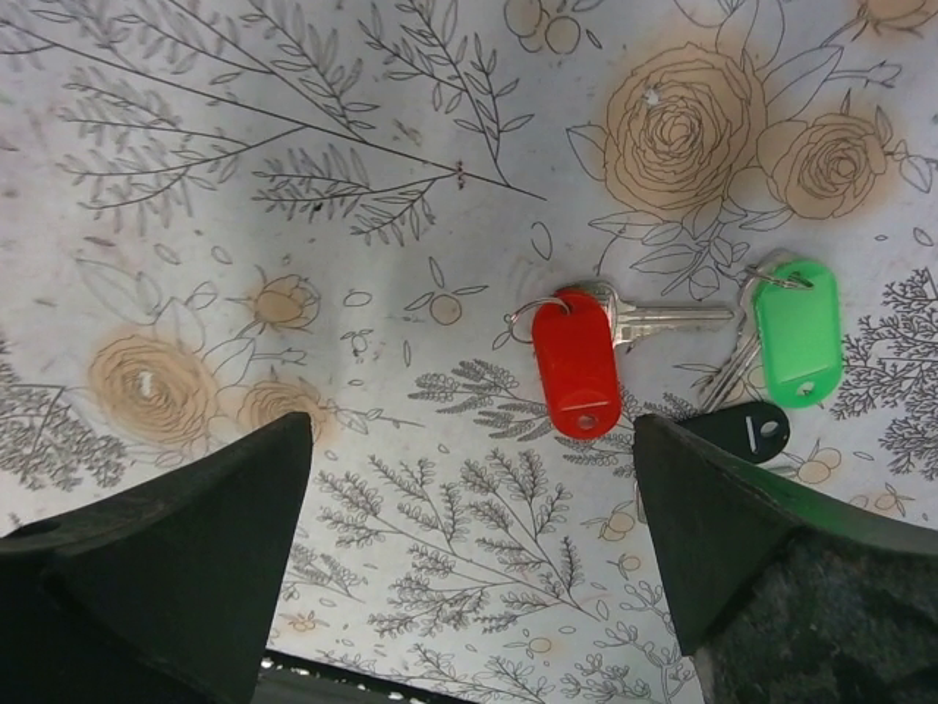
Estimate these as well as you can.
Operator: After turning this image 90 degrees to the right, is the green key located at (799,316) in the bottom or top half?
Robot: bottom
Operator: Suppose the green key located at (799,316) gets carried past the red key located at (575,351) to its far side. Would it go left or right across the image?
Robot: left
